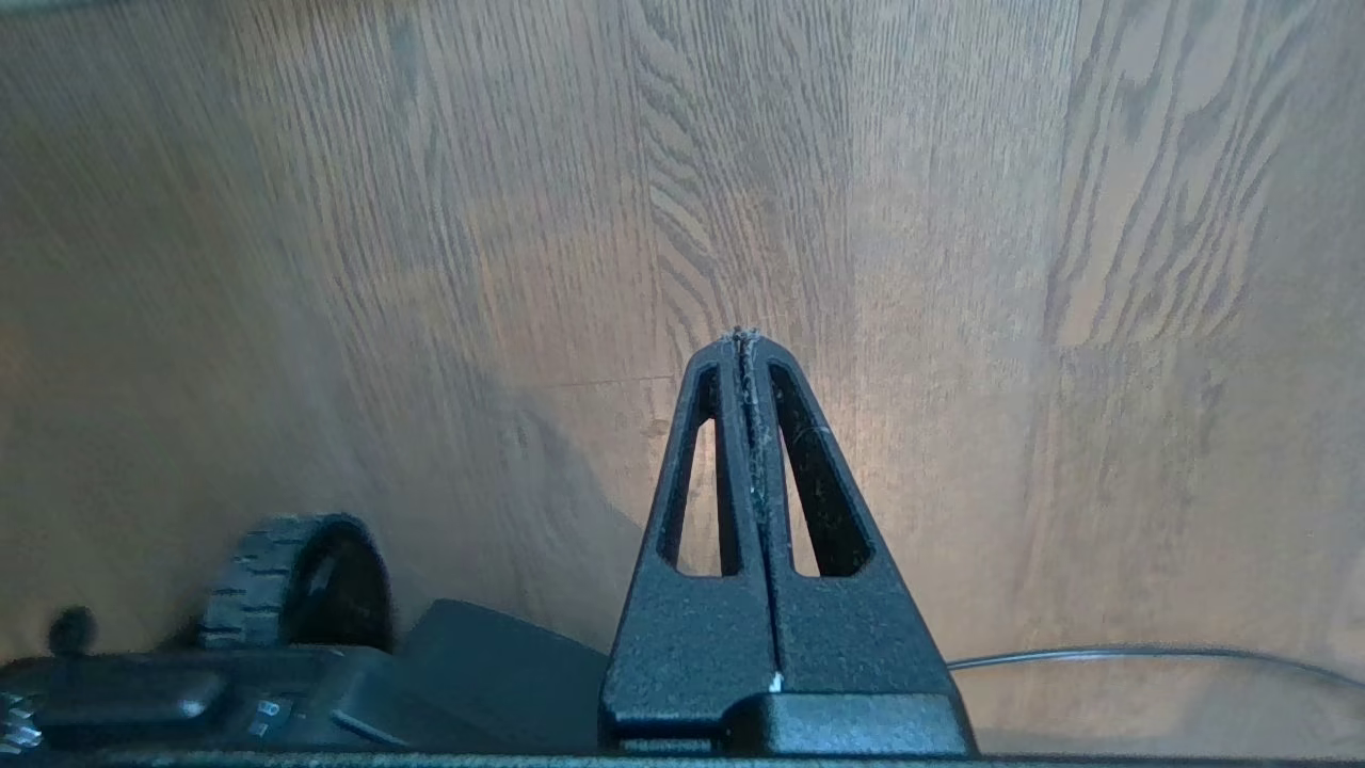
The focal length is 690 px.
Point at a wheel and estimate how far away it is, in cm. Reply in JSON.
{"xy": [301, 593], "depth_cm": 44.9}
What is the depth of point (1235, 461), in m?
0.490
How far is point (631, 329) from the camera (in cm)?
46.4
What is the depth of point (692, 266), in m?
0.444
